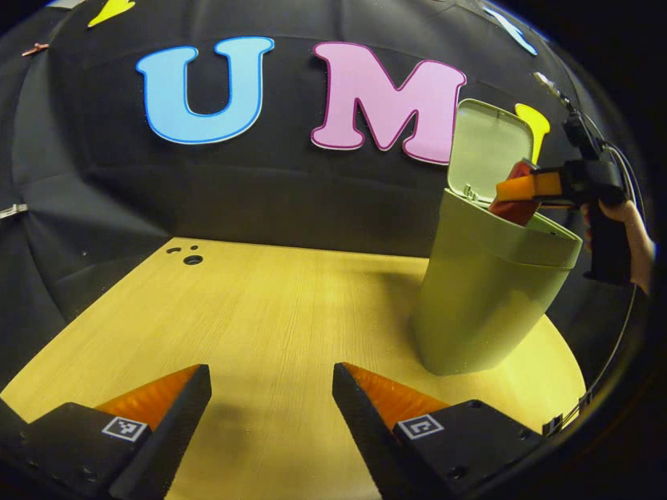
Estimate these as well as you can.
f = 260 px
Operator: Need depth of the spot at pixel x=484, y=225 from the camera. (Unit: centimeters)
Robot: approx. 26.7 centimeters
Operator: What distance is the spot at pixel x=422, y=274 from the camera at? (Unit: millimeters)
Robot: approx. 692 millimeters
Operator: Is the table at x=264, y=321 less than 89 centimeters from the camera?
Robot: yes
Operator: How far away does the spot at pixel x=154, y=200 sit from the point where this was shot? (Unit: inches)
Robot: approx. 22.2 inches
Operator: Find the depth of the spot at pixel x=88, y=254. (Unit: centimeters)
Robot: approx. 51.2 centimeters
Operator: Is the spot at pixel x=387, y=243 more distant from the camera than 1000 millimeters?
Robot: no
